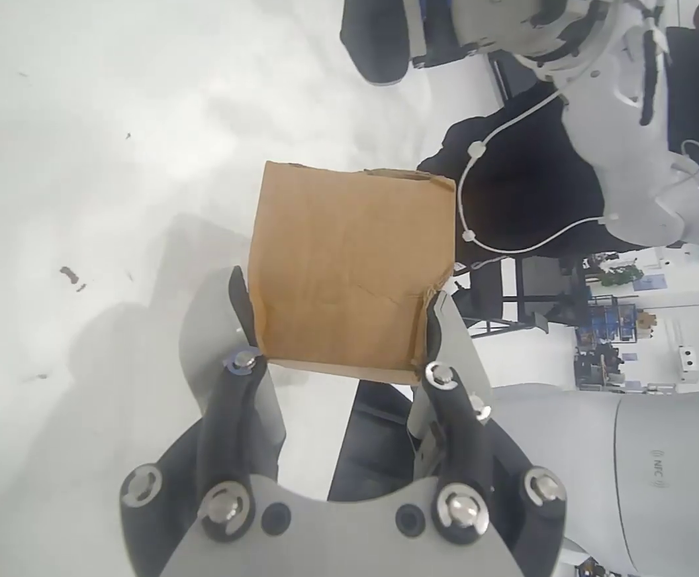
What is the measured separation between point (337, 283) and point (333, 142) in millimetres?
212

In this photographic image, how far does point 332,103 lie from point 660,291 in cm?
671.7

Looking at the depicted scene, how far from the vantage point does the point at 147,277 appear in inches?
6.17

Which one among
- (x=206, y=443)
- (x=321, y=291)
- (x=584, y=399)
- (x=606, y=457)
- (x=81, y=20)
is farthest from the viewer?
(x=584, y=399)

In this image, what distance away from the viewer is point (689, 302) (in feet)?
14.74

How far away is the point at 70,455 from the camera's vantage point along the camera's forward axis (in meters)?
0.12

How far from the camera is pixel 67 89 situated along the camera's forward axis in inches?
5.44

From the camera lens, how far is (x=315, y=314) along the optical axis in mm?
120

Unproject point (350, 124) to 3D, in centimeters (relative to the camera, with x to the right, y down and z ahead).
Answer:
(0.1, -16.0, 31.3)

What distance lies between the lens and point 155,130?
16.9 cm

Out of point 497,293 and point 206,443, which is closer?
point 206,443

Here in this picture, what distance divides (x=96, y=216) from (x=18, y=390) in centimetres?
8.0

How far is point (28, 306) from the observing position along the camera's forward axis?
120 mm

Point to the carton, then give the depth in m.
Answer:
[352, 242], 0.129 m

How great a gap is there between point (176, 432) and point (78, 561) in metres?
0.06

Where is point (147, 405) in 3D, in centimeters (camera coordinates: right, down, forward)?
(-9.9, 5.7, 14.8)

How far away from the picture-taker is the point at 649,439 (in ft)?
1.08

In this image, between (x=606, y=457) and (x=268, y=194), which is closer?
(x=268, y=194)
